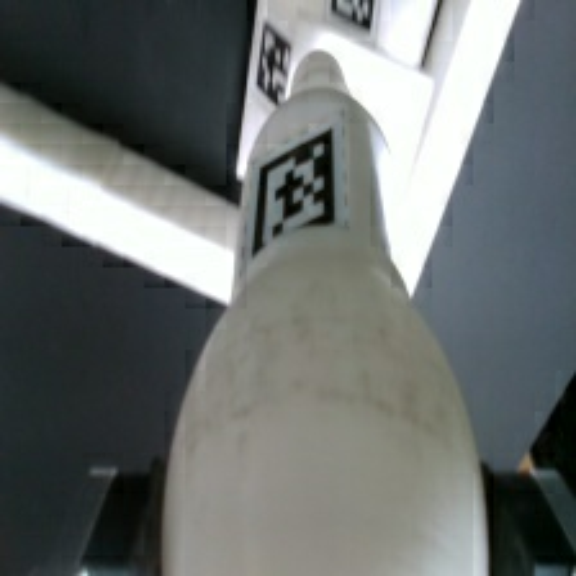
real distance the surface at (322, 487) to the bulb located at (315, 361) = 1.2cm.
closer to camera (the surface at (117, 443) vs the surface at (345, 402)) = The surface at (345, 402).
